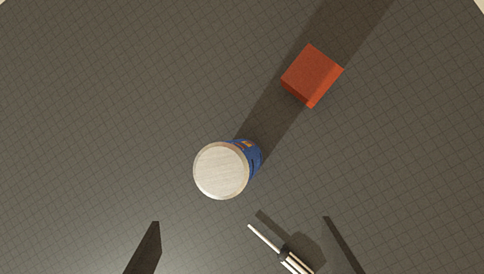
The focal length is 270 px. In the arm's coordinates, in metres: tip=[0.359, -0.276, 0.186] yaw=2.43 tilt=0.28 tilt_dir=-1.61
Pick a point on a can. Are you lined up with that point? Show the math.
Can: at (226, 167)
Where the gripper would land: (271, 168)
Offset right in the image ≈ -0.031 m
Offset up in the image ≈ 0.019 m
Image right, in the arm's axes = (cos(yaw), sin(yaw)) = (cos(2.43), sin(2.43)) = (-0.757, 0.653)
Image up, in the arm's axes = (-sin(yaw), cos(yaw)) = (-0.653, -0.757)
Move = offset right × image right + offset up × image up = -0.031 × (-0.757, 0.653) + 0.019 × (-0.653, -0.757) = (0.011, -0.035) m
Target = tip + move = (0.359, -0.276) + (0.011, -0.035) = (0.370, -0.311) m
Distance to move = √(0.011² + (-0.035)²) = 0.037 m
Lined up (within 0.02 m)? 0.037 ≥ 0.02, so no
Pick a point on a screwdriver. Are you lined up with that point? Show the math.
Screwdriver: at (285, 256)
Where the gripper would land: (271, 168)
Offset right in the image ≈ 0.017 m
Offset up in the image ≈ -0.110 m
Image right, in the arm's axes = (cos(yaw), sin(yaw)) = (cos(2.43), sin(2.43)) = (-0.757, 0.653)
Image up, in the arm's axes = (-sin(yaw), cos(yaw)) = (-0.653, -0.757)
Move = offset right × image right + offset up × image up = 0.017 × (-0.757, 0.653) + (-0.110) × (-0.653, -0.757) = (0.059, 0.094) m
Target = tip + move = (0.359, -0.276) + (0.059, 0.094) = (0.418, -0.182) m
Distance to move = √(0.059² + 0.094²) = 0.111 m
Lined up (within 0.02 m)? 0.111 ≥ 0.02, so no
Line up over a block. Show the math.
Block: at (310, 75)
Where the gripper would land: (271, 168)
Offset right in the image ≈ 0.051 m
Offset up in the image ≈ 0.113 m
Image right, in the arm's axes = (cos(yaw), sin(yaw)) = (cos(2.43), sin(2.43)) = (-0.757, 0.653)
Image up, in the arm's axes = (-sin(yaw), cos(yaw)) = (-0.653, -0.757)
Move = offset right × image right + offset up × image up = 0.051 × (-0.757, 0.653) + 0.113 × (-0.653, -0.757) = (-0.112, -0.052) m
Target = tip + move = (0.359, -0.276) + (-0.112, -0.052) = (0.247, -0.328) m
Distance to move = √((-0.112)² + (-0.052)²) = 0.123 m
Lined up before the move (within 0.02 m)? 0.123 ≥ 0.02, so no
